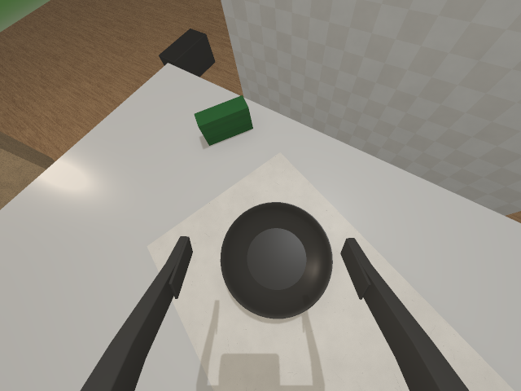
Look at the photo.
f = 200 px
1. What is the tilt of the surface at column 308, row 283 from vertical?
Around 54°.
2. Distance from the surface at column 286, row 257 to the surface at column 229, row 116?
Around 27.4 cm.
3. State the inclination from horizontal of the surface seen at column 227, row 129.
Around 90°.
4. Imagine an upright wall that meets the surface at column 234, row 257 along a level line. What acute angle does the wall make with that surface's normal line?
Around 42°.
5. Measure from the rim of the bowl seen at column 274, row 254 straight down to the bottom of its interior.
Around 4.2 cm.
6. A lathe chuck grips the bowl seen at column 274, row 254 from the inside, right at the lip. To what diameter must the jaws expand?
Around 15.4 cm.
